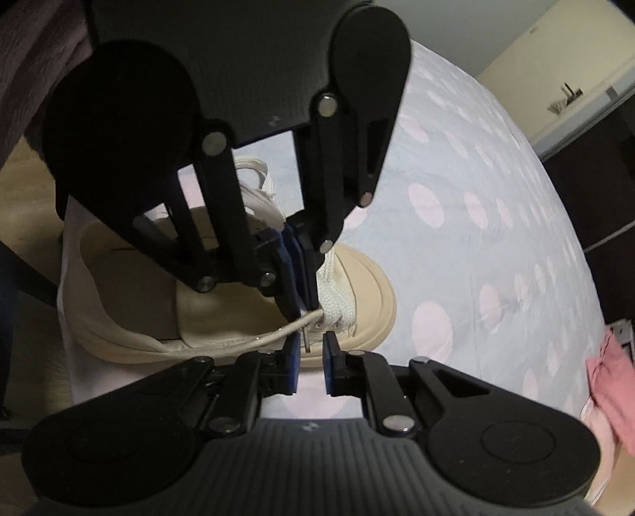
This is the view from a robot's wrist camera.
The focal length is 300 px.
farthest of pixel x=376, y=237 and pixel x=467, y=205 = Pixel x=467, y=205.
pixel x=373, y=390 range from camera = 0.073m.
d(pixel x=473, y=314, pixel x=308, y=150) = 0.350m.
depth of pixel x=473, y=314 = 0.358m.
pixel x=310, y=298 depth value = 0.159m.
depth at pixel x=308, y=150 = 0.107m.
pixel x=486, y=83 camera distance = 2.007m.
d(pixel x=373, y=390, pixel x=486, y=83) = 3.044m.
